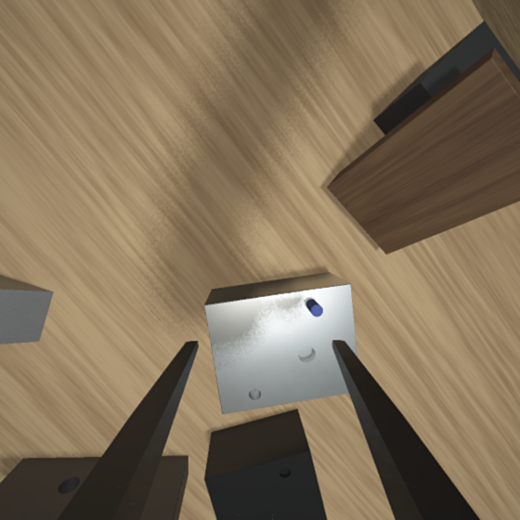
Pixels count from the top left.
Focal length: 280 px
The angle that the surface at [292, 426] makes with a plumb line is 0°.
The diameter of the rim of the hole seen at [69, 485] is 16mm.
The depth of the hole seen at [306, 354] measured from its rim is 8mm.
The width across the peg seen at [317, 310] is 9mm.
